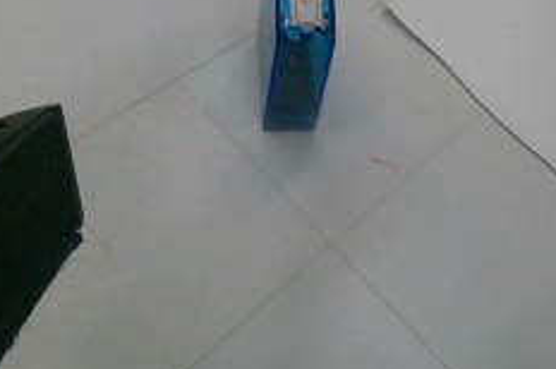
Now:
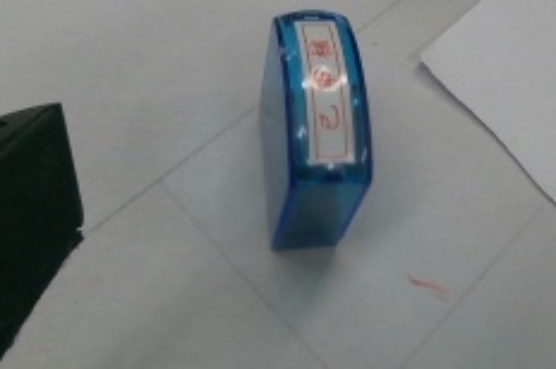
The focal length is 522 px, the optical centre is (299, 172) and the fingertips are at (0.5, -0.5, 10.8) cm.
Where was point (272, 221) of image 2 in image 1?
[262, 106]
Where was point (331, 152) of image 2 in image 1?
[306, 19]
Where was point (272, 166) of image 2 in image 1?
[264, 60]
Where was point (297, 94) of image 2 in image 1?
out of view
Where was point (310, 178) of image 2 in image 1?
[289, 38]
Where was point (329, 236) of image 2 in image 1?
[307, 116]
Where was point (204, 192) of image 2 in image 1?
[212, 90]
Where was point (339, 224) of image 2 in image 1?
[314, 99]
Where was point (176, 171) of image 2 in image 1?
[190, 74]
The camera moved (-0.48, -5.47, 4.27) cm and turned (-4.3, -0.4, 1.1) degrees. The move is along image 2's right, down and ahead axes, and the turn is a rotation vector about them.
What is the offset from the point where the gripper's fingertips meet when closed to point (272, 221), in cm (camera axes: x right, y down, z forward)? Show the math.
Match in image 1: (262, 106)
Lens distortion: small
Corrected for the turn = (262, 106) rotated by (4.3, 0.4, -1.1) degrees = (264, 66)
Shift in y = 66 - 221 = -155 px
Pixels from centre = 66 - 172 = -106 px
Depth = (focal length * move down - pixels from centre * move ahead) / shift = (522 * (-5.47) - (-106) * 4.27) / (-155) = (-2855.34 - (-452.62)) / (-155) = -2402.72 / (-155) = 15.5 cm
Right of the camera = (x - centre x) * depth / focal length = (272 - 299) * 15.5 / 522 = -0.8 cm
Down from the camera = (y - centre y) * depth / focal length = (221 - 172) * 15.5 / 522 = 1.5 cm
From the fingertips = (right, down, depth) - fingertips = (-0.8, 1.5, 15.5) - (0.5, -0.5, 10.8) = (-1.3, 2.0, 4.7) cm
Would the fingertips close on that exact spot? no
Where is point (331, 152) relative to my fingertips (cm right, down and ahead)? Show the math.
Match in image 1: (306, 19)
Lens distortion: small
Corrected for the turn = (306, 19) rotated by (4.3, 0.4, -1.1) degrees = (306, -25)
Shift in y = -25 - 152 = -177 px
Pixels from centre = -25 - 172 = -197 px
Depth = (focal length * move down - pixels from centre * move ahead) / shift = (522 * (-5.47) - (-197) * 4.27) / (-177) = (-2855.34 - (-841.19)) / (-177) = -2014.15 / (-177) = 11.4 cm
Right of the camera = (x - centre x) * depth / focal length = (331 - 299) * 11.4 / 522 = 0.7 cm
Down from the camera = (y - centre y) * depth / focal length = (152 - 172) * 11.4 / 522 = -0.4 cm
From the fingertips = (right, down, depth) - fingertips = (0.7, -0.4, 11.4) - (0.5, -0.5, 10.8) = (0.2, 0.1, 0.6) cm
Would the fingertips close on that exact spot? maybe
